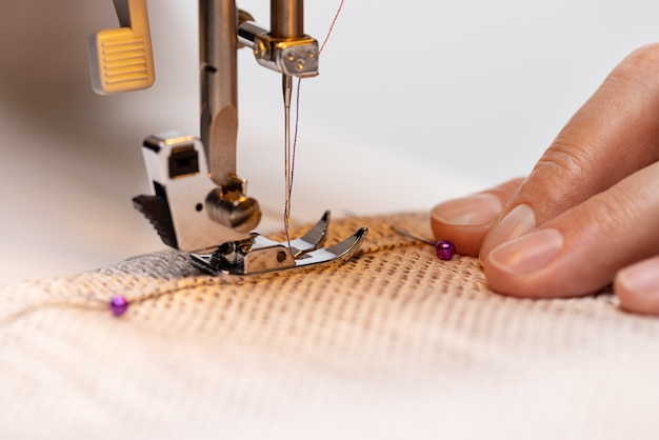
Q1. Straight-line distance, the sewing needle near <287, 150> to the sewing machine presser foot near <278, 252>?
A1. about 1.7cm

